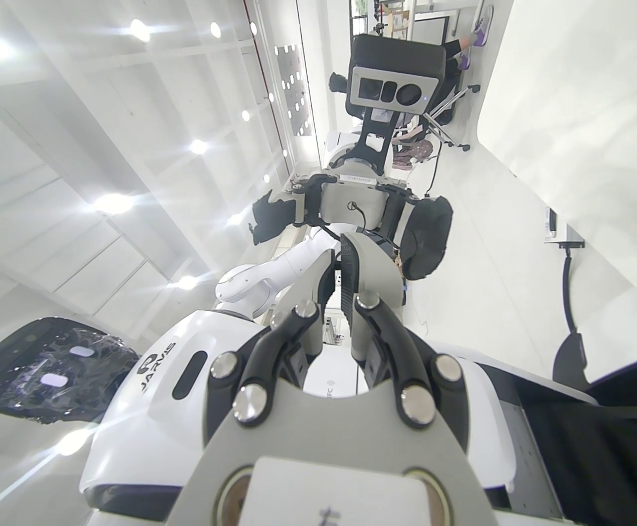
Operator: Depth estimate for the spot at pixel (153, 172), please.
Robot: About 4.245 metres.
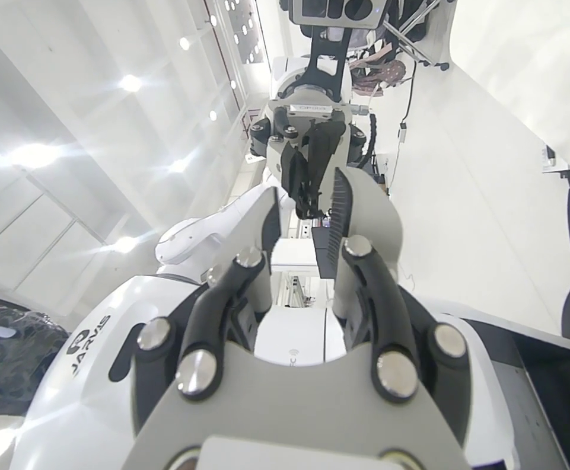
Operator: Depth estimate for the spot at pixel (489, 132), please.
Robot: About 1.398 metres.
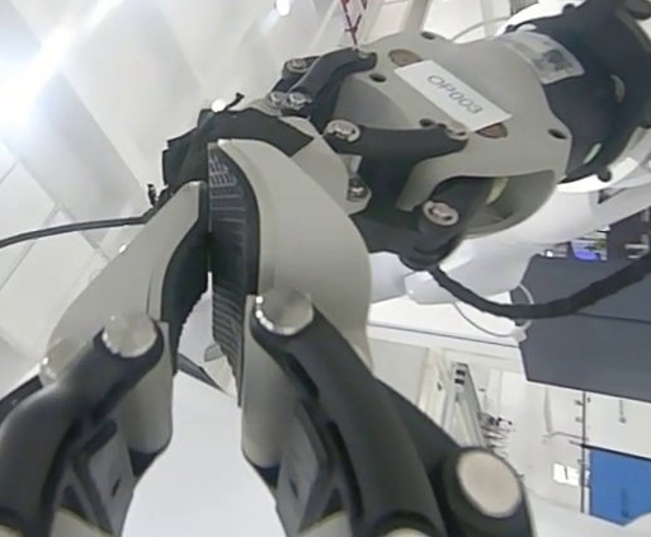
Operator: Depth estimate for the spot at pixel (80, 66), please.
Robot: About 5.061 metres.
